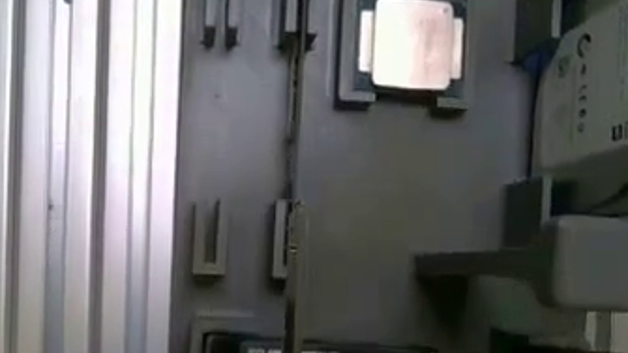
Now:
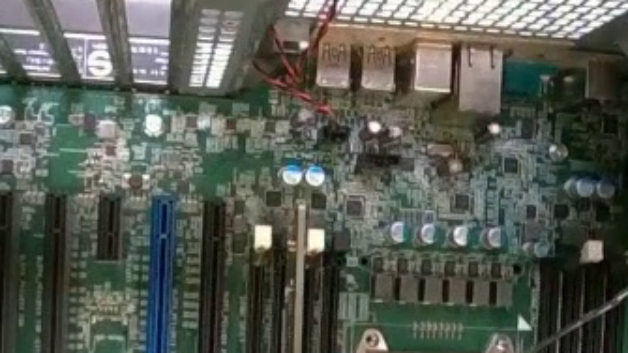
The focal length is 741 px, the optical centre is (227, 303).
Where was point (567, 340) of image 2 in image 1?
out of view
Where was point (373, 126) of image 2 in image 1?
out of view
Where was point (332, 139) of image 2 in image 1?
out of view
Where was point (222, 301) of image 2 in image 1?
out of view
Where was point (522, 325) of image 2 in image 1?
out of view
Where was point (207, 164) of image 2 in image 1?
out of view
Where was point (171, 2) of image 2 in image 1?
out of view
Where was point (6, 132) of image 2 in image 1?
out of view
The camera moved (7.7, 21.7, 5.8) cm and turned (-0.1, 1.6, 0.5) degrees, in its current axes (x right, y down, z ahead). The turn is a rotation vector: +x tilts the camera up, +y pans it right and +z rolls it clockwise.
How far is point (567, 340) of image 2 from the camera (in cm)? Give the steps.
Match in image 1: out of view, so can't triangulate
Depth by eye ~ 30.9 cm
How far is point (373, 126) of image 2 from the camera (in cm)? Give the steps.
Match in image 1: out of view, so can't triangulate
Depth by eye ~ 29.1 cm
